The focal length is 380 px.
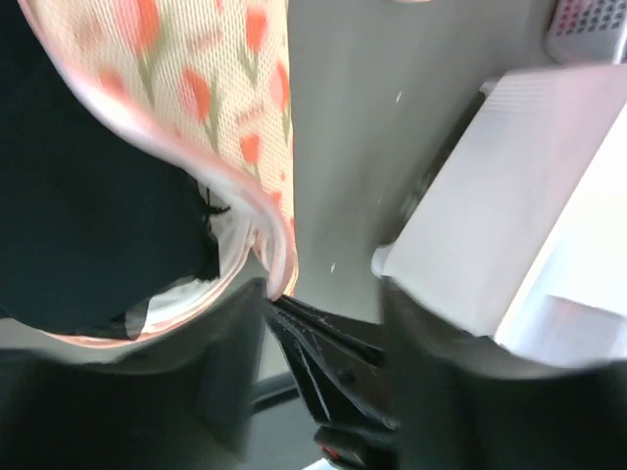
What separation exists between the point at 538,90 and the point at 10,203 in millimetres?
463

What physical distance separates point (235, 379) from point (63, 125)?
157 mm

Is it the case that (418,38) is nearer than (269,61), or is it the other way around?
(269,61)

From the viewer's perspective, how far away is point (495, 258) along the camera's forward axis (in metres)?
0.348

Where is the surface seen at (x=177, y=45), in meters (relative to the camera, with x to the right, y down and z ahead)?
(-0.072, -0.097, 0.194)

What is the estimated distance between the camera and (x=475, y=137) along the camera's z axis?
43.5 cm

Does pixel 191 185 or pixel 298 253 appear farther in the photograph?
pixel 298 253

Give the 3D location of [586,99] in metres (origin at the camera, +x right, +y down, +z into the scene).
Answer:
(0.253, -0.129, 0.358)

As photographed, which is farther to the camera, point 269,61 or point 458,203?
point 458,203

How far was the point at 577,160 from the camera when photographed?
1.087ft

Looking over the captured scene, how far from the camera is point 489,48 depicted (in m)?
0.456

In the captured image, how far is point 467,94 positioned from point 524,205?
0.584ft

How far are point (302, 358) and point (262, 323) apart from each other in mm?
91

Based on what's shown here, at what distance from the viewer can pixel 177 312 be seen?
10.52 inches

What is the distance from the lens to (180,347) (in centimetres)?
8.0

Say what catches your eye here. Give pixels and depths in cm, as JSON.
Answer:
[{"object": "black bra", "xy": [88, 196], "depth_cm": 19.5}]

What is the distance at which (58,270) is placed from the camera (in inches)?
7.62

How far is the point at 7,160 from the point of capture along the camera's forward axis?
6.57 inches
